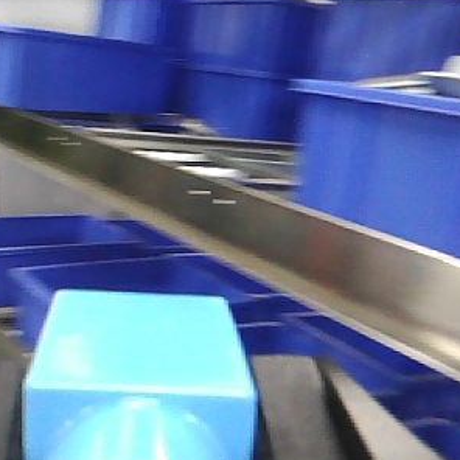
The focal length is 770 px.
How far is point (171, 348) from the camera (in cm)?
10.9
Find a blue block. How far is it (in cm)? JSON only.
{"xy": [140, 393], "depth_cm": 9.7}
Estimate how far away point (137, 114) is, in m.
1.975
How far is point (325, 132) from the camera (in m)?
0.886
